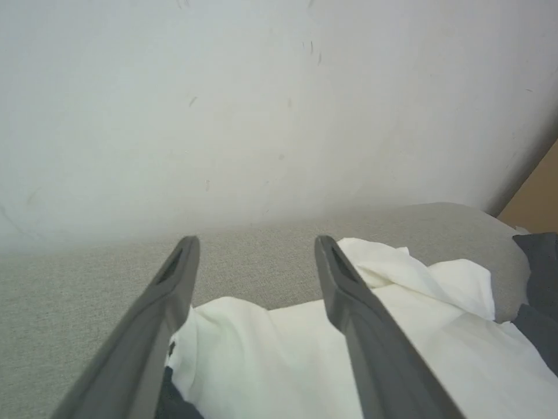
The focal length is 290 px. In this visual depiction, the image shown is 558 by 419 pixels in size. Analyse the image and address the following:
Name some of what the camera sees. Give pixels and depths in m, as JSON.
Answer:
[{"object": "wall", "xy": [188, 116], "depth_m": 0.350}]

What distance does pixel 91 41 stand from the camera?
0.869ft

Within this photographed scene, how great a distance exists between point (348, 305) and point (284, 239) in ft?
0.94

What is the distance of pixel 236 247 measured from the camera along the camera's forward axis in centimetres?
33.0

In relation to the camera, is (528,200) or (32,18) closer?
(32,18)

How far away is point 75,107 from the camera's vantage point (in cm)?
29.2

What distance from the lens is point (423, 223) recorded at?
48.9 centimetres

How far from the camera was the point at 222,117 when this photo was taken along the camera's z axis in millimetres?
371

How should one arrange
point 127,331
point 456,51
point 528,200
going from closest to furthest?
1. point 127,331
2. point 456,51
3. point 528,200

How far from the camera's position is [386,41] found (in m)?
0.41

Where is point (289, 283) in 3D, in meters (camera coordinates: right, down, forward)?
(0.010, 0.076, 0.294)

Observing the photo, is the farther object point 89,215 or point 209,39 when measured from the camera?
point 89,215

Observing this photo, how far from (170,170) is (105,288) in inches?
7.35

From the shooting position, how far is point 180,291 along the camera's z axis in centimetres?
8.1

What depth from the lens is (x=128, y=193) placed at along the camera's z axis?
0.38 meters

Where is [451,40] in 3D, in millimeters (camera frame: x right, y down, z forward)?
(285, -278, 462)

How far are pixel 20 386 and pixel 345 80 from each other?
471 millimetres

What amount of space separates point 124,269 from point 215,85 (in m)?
0.23
